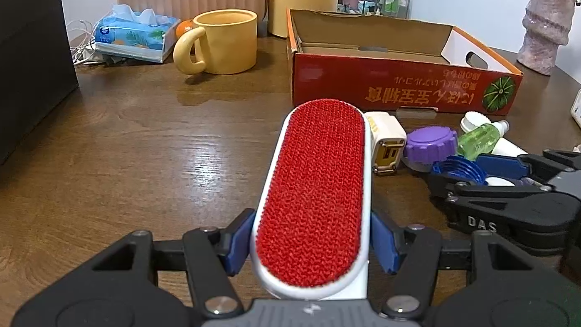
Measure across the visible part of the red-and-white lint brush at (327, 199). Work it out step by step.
Real size ≈ 5.1 cm
Opposite edges: (261, 196), (371, 202)
Size in the image = √((371 - 261)² + (202 - 196)²) = 110 px
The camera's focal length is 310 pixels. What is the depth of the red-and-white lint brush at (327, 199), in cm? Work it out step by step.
Depth = focal length × real size / size in the image = 310 × 5.1 / 110 = 14.4 cm
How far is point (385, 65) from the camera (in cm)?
33.8
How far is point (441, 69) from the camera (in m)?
0.35
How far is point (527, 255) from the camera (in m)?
0.07
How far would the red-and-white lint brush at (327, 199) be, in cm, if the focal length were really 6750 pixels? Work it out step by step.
Depth = focal length × real size / size in the image = 6750 × 5.1 / 110 = 313.0 cm
